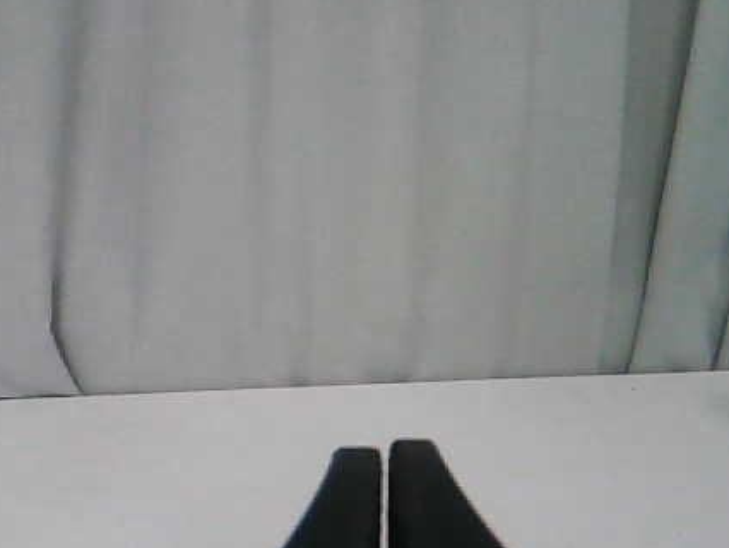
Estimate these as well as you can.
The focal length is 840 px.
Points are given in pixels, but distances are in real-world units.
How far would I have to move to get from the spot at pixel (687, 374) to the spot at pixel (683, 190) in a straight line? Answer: 161 mm
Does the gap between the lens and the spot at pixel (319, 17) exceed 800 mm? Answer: no
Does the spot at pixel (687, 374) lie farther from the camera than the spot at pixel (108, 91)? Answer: yes
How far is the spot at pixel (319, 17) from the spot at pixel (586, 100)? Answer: 210 mm
